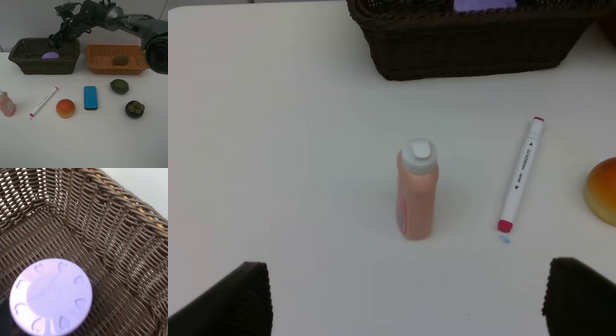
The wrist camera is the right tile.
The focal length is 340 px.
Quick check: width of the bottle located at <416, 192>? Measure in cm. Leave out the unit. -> 3.4
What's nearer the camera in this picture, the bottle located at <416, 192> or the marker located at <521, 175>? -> bottle
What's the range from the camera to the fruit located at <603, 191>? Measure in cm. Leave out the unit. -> 35.2
